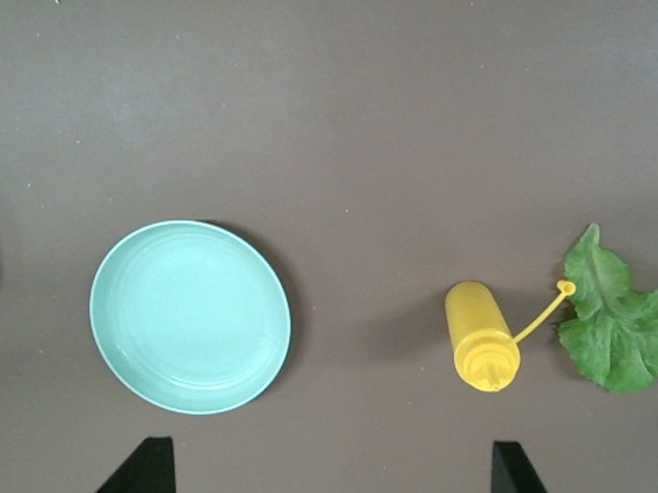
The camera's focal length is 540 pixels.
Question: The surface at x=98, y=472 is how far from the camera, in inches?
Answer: Somewhere near 24.2 inches.

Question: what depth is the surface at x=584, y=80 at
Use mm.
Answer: About 462 millimetres from the camera.

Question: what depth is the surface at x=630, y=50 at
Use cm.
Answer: It's about 45.1 centimetres away.

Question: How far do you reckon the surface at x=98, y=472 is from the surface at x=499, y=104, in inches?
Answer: It's about 22.7 inches.

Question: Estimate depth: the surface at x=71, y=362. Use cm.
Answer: Roughly 59.0 centimetres.

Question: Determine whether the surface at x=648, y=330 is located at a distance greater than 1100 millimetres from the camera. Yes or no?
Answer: no

